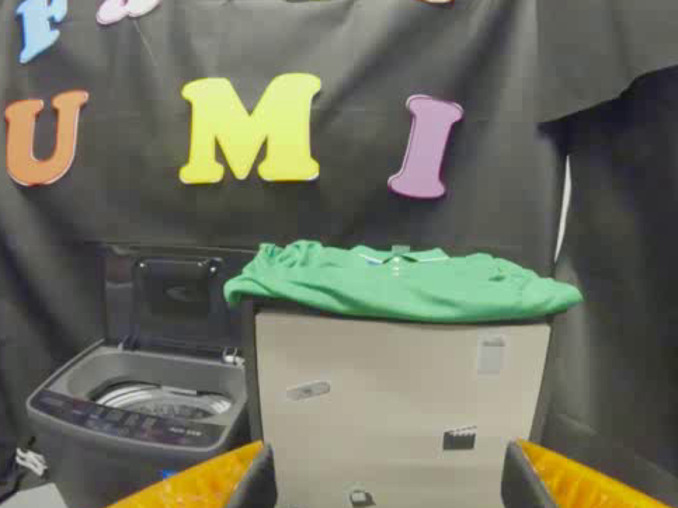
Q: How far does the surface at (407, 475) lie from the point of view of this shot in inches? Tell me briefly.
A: 21.8in, roughly.
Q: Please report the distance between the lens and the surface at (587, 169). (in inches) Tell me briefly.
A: Looks like 35.4in.
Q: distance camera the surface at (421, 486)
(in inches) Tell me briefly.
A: Somewhere near 21.9in.
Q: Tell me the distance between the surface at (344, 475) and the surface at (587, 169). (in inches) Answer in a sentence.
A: The distance is about 34.4in.
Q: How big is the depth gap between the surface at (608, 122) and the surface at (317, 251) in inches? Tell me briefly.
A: By about 6.0in.
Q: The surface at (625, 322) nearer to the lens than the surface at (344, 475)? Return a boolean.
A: false
